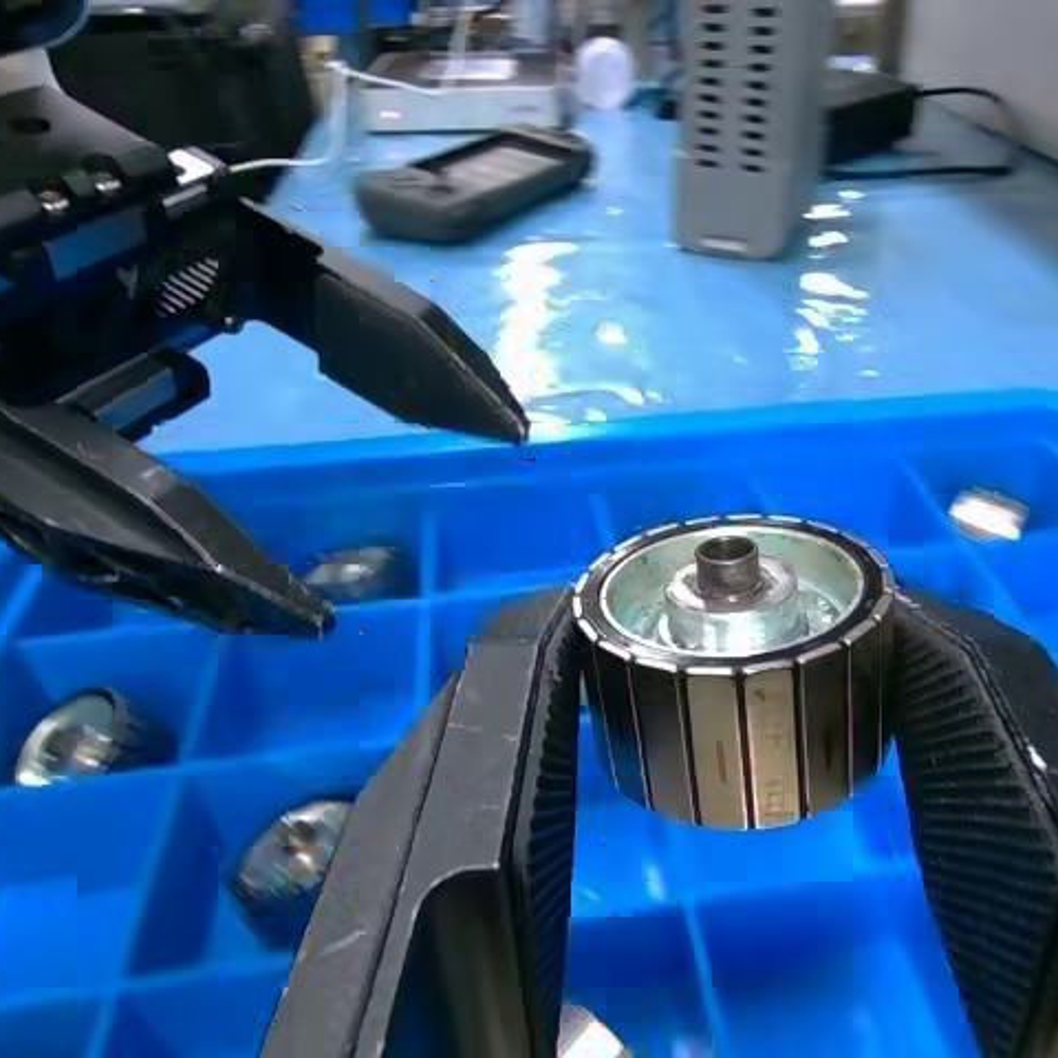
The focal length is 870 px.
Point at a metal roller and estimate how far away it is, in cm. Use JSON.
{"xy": [737, 660], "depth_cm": 8.1}
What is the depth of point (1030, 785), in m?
0.063
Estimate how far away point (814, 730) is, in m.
0.084
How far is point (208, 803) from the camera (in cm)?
20.0
